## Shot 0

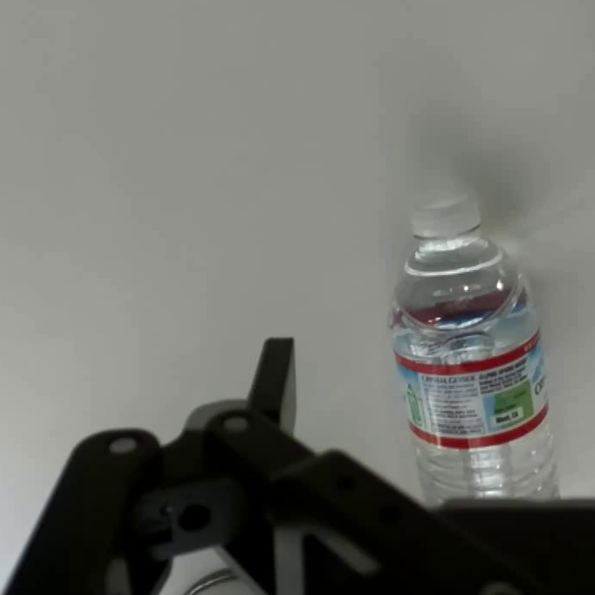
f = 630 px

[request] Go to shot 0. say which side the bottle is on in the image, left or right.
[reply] right
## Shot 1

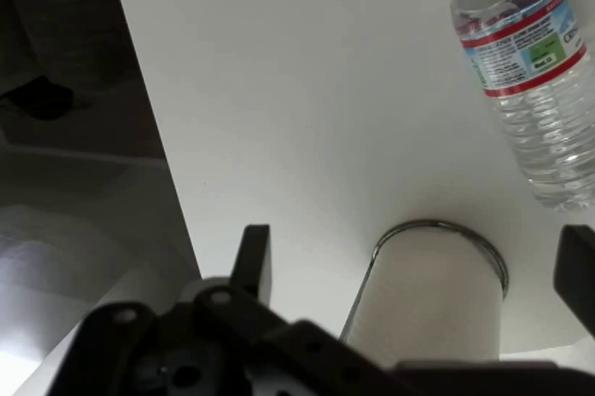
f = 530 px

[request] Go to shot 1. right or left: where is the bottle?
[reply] right
